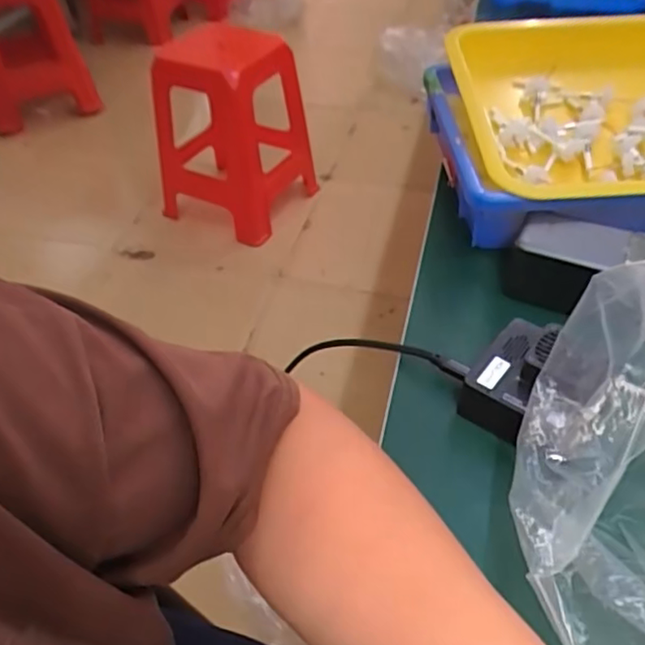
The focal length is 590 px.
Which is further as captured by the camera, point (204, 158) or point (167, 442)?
point (204, 158)

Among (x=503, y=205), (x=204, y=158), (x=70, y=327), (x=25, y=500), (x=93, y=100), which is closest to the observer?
(x=25, y=500)

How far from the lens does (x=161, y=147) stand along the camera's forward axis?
1608mm

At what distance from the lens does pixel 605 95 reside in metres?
0.537

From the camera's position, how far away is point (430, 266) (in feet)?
1.589

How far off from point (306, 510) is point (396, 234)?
1.367m

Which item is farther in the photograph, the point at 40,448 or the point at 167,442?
the point at 167,442

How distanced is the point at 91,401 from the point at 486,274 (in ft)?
1.116

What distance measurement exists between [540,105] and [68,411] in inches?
19.77

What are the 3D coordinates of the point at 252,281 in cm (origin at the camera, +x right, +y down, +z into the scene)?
(-19.3, -11.3, 163.2)

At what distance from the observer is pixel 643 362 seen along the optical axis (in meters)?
0.309

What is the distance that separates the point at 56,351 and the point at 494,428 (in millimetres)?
255

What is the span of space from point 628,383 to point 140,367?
24.9 cm

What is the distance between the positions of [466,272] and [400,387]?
0.125 meters

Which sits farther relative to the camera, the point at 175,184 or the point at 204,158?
the point at 204,158

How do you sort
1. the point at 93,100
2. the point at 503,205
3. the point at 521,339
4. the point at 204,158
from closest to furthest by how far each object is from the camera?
the point at 521,339
the point at 503,205
the point at 204,158
the point at 93,100

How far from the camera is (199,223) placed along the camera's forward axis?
1.719 metres

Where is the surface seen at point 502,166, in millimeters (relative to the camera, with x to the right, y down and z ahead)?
(153, -133, 504)

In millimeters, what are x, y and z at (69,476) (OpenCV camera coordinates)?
(-91, 55, 213)

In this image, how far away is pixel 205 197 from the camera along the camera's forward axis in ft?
5.410

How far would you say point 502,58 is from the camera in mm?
592

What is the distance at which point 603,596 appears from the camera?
27.1cm

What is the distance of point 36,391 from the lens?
0.685 ft
